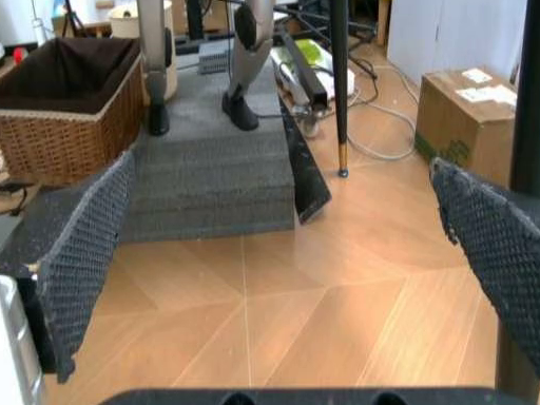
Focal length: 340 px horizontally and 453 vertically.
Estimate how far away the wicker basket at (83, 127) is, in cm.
104.6
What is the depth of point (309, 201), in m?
0.99
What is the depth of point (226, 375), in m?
0.70
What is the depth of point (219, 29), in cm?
215.4
